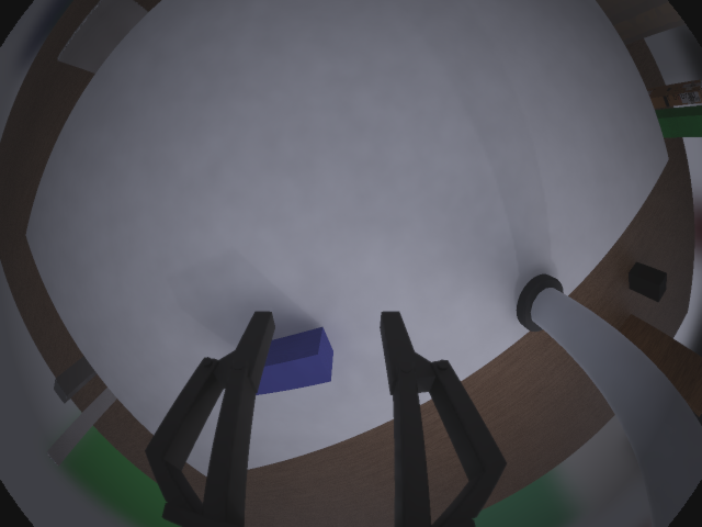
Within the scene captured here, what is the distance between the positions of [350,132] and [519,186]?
0.760 feet

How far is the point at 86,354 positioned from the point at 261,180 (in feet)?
2.074

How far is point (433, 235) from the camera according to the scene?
0.979ft

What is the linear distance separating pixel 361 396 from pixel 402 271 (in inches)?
8.16

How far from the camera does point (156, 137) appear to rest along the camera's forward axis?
0.841 feet

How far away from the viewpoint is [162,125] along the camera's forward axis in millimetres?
253

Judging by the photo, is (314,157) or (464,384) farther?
(464,384)

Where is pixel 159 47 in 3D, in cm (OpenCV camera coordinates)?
(-29.8, -33.6, 21.5)

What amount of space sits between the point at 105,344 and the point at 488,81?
815mm

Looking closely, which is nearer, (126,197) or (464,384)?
(126,197)

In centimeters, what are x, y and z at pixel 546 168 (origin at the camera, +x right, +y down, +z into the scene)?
(28.0, -13.6, 27.4)

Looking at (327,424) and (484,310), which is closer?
(484,310)

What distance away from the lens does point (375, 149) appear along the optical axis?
273mm

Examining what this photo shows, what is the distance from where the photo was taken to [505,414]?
1573 millimetres

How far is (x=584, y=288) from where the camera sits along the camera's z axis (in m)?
1.307

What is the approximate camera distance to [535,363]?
4.750 feet

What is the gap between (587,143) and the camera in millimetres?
260
